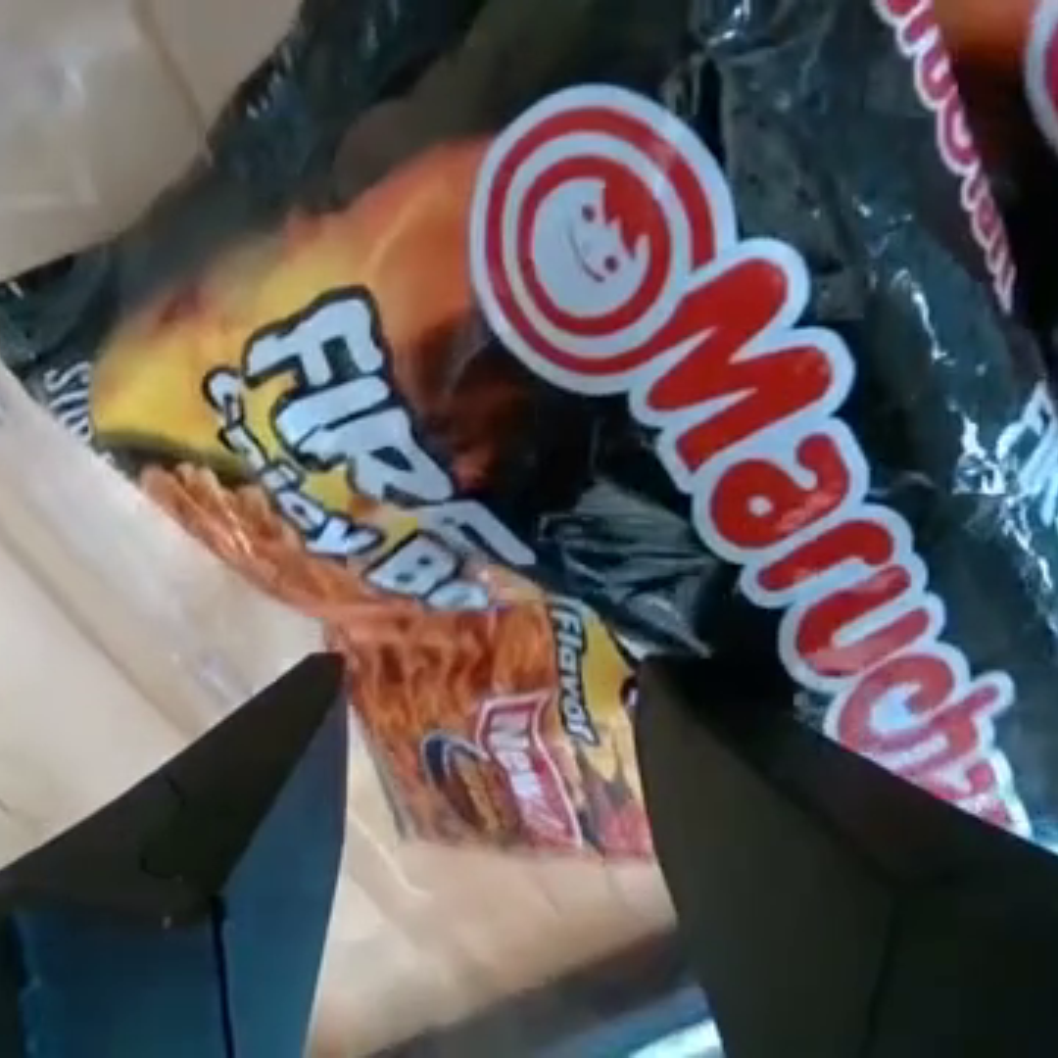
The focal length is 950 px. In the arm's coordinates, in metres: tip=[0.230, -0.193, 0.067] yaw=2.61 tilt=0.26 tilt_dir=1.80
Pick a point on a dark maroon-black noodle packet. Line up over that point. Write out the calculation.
Dark maroon-black noodle packet: at (756, 454)
Where the gripper would land: (386, 416)
Error right in the picture ≈ 0.019 m
Error up in the picture ≈ 0.035 m, ignoring height (the point only appears below the landing spot because of the viewpoint)
Picture right, in the arm's axes = (cos(yaw), sin(yaw)) = (cos(2.61), sin(2.61)) = (-0.862, 0.507)
Picture up, in the arm's axes = (-sin(yaw), cos(yaw)) = (-0.507, -0.862)
Move = error right * picture right + error up * picture up = 0.019 * (-0.862, 0.507) + 0.035 * (-0.507, -0.862) = (-0.034, -0.021) m
Goal = tip + move = (0.230, -0.193) + (-0.034, -0.021) = (0.196, -0.214) m
Length of the move = sqrt((-0.034)^2 + (-0.021)^2) = 0.040 m
Lined up before moving (within 0.02 m)? 0.040 >= 0.02, so no
